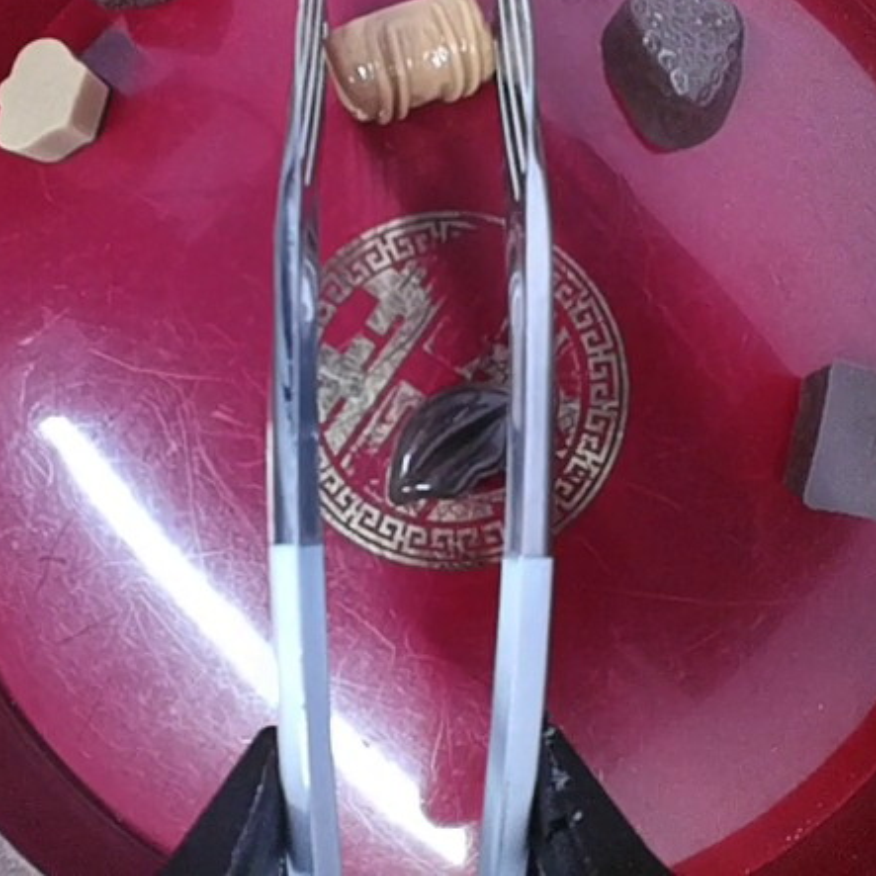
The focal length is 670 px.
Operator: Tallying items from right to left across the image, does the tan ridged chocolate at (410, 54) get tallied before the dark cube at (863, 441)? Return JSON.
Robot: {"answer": "no"}
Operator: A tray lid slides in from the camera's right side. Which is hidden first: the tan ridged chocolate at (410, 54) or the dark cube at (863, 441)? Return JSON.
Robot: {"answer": "the dark cube"}
